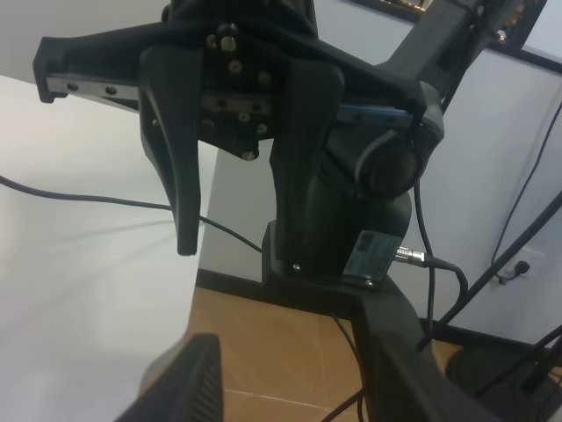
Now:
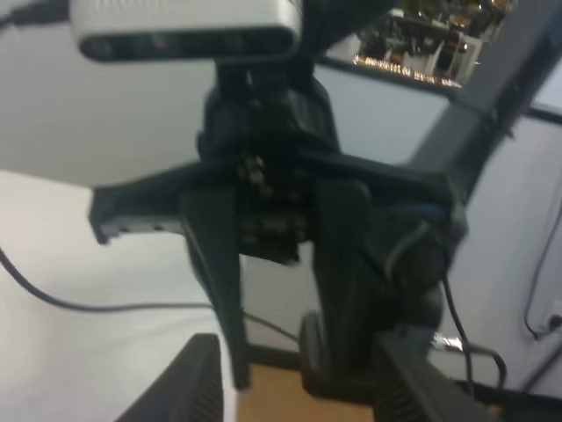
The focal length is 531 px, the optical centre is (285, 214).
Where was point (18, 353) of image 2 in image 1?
out of view
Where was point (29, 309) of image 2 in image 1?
out of view
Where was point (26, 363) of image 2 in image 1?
out of view
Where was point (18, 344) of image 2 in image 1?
out of view
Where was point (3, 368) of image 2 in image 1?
out of view
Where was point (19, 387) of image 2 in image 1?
out of view
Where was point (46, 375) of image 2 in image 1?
out of view
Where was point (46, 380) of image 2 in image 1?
out of view
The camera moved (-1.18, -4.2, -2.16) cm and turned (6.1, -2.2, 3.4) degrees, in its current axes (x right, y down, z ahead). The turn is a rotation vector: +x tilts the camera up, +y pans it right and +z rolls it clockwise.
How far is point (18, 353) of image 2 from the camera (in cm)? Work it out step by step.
Match in image 1: out of view, so can't triangulate
Estimated depth ≈ 40.5 cm
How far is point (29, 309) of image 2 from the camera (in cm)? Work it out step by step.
Match in image 1: out of view, so can't triangulate
Estimated depth ≈ 45.0 cm
